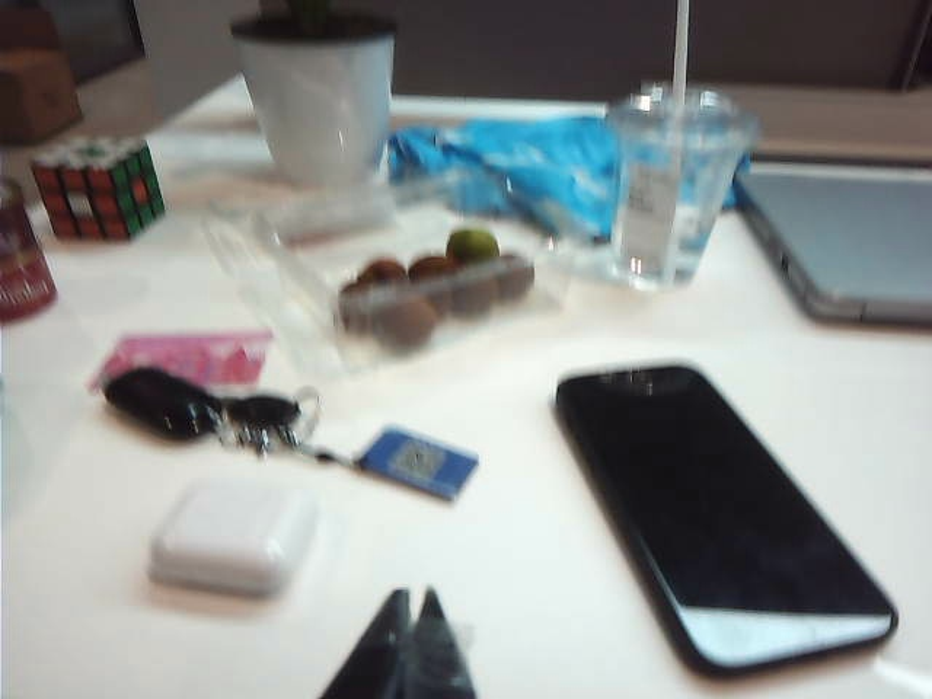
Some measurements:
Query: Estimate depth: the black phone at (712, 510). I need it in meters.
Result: 0.272
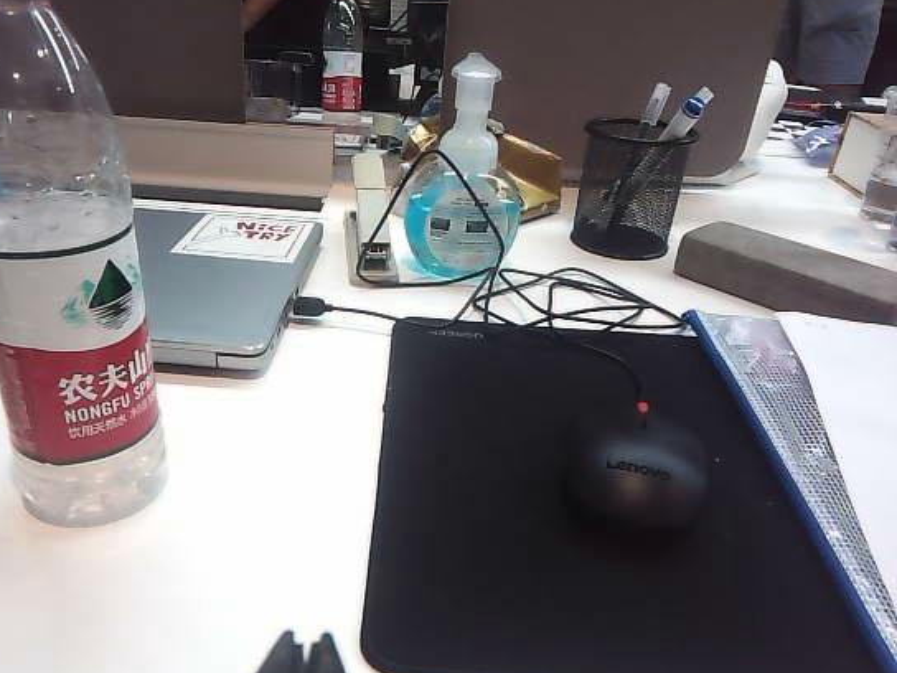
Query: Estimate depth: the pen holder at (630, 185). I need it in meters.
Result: 0.618
